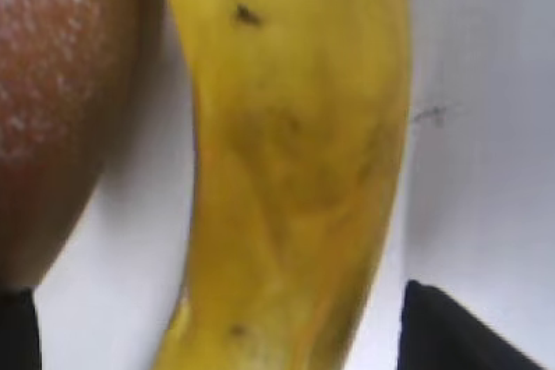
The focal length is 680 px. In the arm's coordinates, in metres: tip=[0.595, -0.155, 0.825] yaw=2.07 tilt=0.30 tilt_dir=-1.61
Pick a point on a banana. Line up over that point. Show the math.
Banana: pixel (262, 204)
Going straight down, the gripper lands at: (217, 336)
Gap right in the picture ≈ 0.009 m
Gap up in the picture ≈ 0.026 m
Picture right, in the arm's axes = (cos(yaw), sin(yaw)) = (cos(2.07), sin(2.07)) = (-0.479, 0.878)
Picture up, in the arm's axes = (-sin(yaw), cos(yaw)) = (-0.878, -0.479)
Move = gap right · picture right + gap up · picture up = 0.009 · (-0.479, 0.878) + 0.026 · (-0.878, -0.479) = (-0.027, -0.005) m
Goal = tip + move = (0.595, -0.155) + (-0.027, -0.005) = (0.568, -0.160) m
Length of the move = √((-0.027)² + (-0.005)²) = 0.027 m
Already lined up (within 0.02 m)? 0.027 ≥ 0.02, so no
